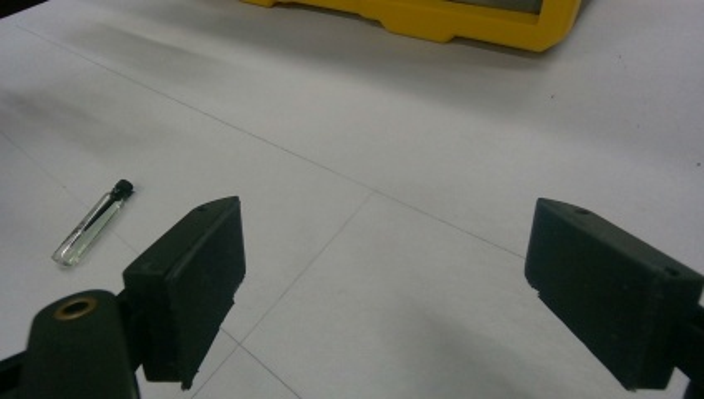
Subtracting the depth of the surface at 409,364 from that of the surface at 103,273 gives 4 cm.
The estimated distance from the vial at 92,223 to the surface at 409,364 is 17 cm.
The surface at 485,240 and the surface at 108,192 sit about 21 cm from each other.
Checking the vial at 92,223 against the surface at 442,251, the one with less depth is the surface at 442,251.
Depth-wise, the surface at 108,192 exceeds the surface at 485,240 by 5 cm.
